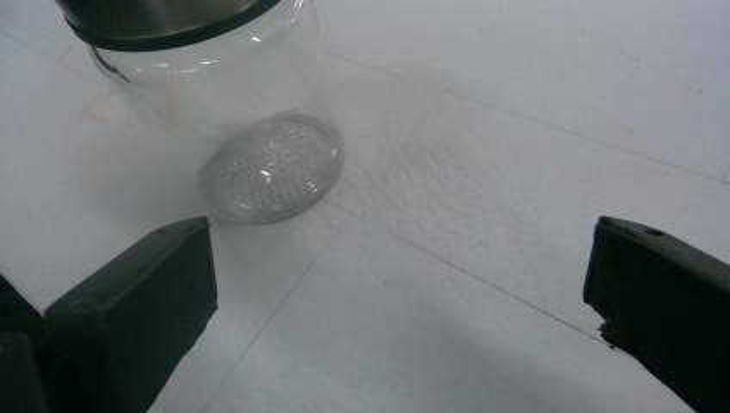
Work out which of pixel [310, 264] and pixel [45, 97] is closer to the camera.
pixel [310, 264]
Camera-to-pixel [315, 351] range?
13.8 cm
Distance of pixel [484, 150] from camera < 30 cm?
yes
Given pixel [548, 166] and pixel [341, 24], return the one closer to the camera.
pixel [548, 166]
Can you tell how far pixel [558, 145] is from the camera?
17.8 cm
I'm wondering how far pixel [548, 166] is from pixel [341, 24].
16.7 cm
